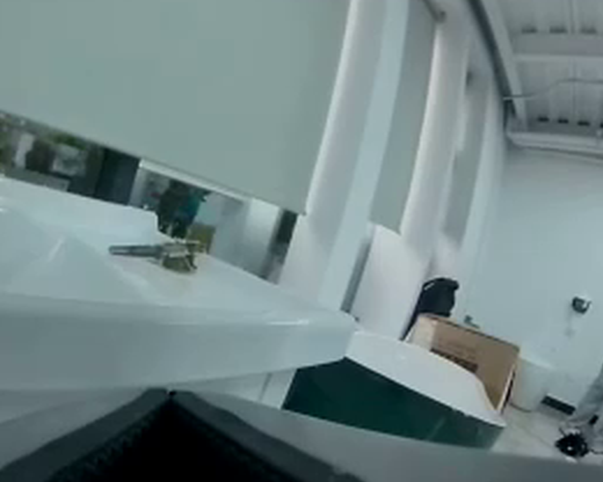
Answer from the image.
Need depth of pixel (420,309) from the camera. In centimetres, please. around 224 centimetres
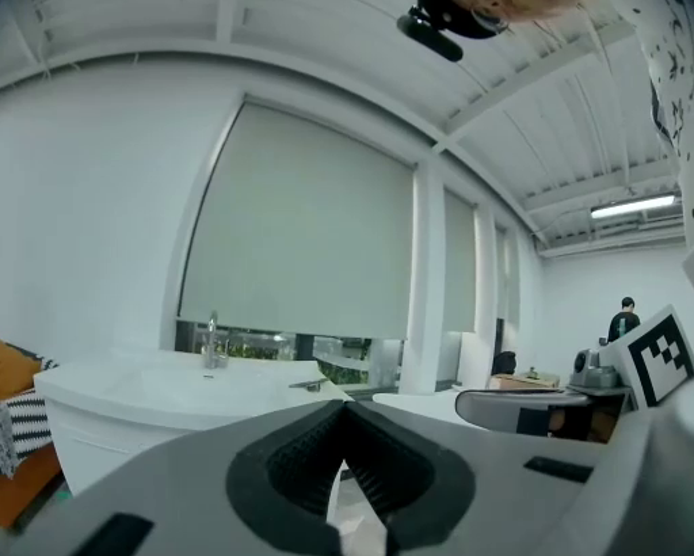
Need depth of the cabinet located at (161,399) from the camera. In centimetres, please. around 52 centimetres
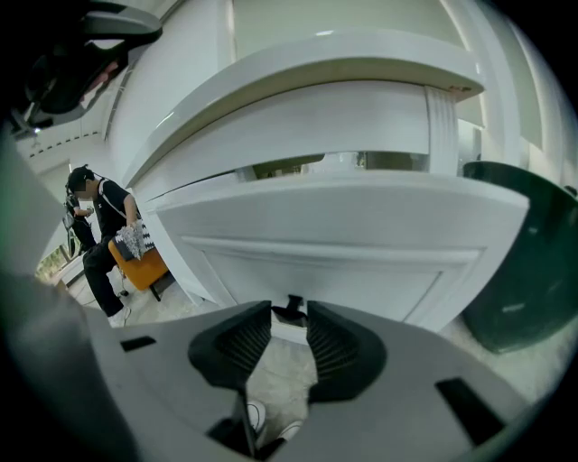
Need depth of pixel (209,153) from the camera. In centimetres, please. around 20 centimetres
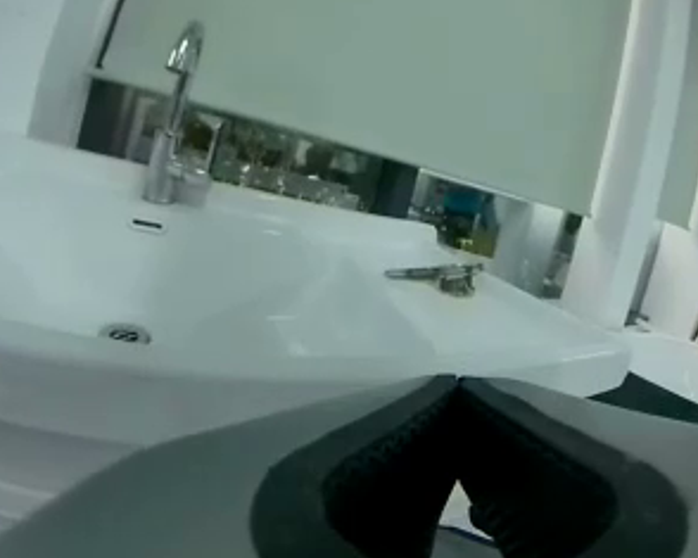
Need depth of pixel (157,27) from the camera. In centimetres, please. around 61 centimetres
